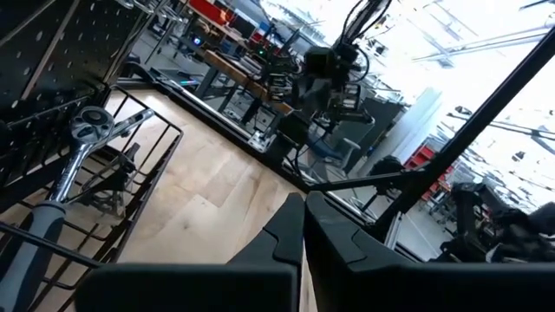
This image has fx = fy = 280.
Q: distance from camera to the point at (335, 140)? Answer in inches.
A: Along the camera's viewing axis, the point at (335, 140) is 151.6 in out.
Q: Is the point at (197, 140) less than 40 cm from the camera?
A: No
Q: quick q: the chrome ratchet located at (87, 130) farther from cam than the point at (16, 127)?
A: Yes
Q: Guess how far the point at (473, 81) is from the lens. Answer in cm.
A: Measured from the camera, the point at (473, 81) is 445.3 cm away.
